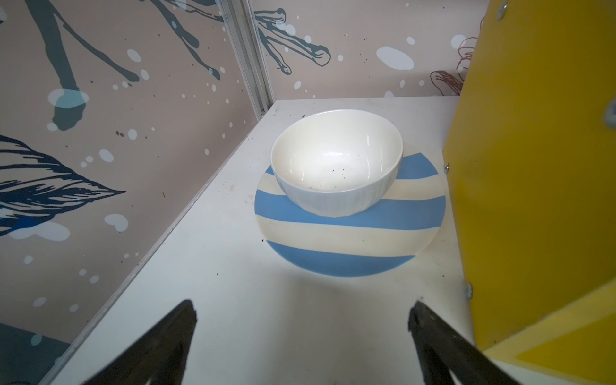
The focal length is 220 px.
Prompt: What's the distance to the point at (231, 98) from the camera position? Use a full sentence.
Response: The point at (231, 98) appears at a camera distance of 42.6 centimeters.

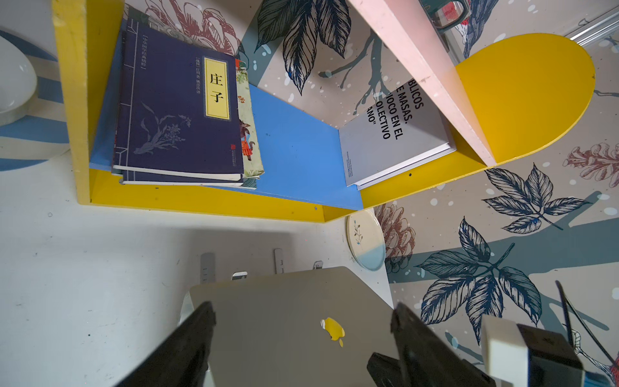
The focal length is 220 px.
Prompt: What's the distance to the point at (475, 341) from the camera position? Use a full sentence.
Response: The point at (475, 341) appears at a camera distance of 62.5 centimeters.

